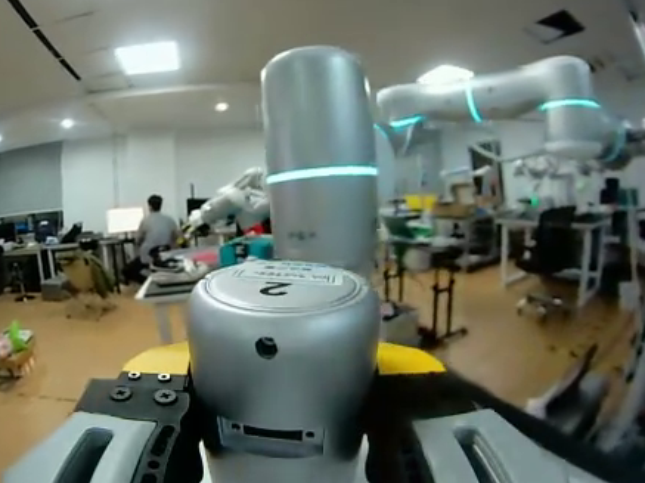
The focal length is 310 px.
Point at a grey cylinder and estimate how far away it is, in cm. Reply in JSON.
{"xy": [316, 99], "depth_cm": 23.4}
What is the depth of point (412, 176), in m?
4.715
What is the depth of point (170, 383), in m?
0.072
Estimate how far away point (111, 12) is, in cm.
174.4
